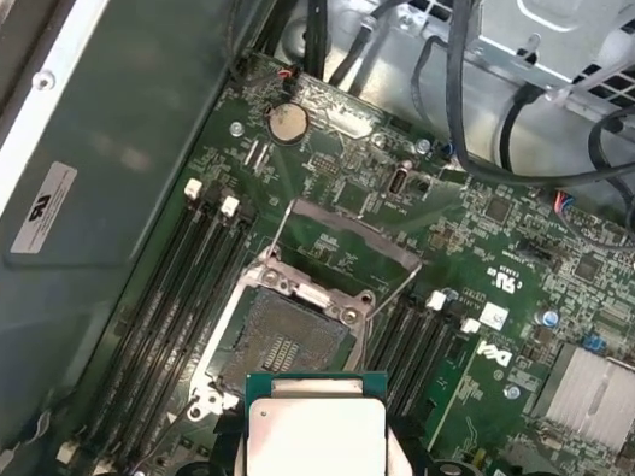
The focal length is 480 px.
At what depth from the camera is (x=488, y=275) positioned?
0.866ft

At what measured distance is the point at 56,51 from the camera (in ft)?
0.350

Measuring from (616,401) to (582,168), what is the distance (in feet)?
0.426

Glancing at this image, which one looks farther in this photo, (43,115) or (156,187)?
(156,187)

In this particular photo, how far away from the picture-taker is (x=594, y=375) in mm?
252

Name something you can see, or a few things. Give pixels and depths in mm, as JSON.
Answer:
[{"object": "green circuit board", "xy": [507, 259], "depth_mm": 265}]

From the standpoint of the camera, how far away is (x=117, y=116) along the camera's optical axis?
0.161m

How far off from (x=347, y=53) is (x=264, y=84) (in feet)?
0.182

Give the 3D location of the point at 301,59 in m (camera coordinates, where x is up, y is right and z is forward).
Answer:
(0.103, -0.009, 0.278)

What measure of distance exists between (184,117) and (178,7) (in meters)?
0.067

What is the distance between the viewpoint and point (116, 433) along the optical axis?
0.243m

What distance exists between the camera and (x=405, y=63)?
282 mm

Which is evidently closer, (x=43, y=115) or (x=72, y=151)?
(x=43, y=115)

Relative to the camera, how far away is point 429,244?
0.261m

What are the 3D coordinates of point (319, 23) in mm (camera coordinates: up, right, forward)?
(121, 1, 271)

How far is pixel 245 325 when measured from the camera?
250 mm

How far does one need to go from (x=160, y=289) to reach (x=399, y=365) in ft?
0.438
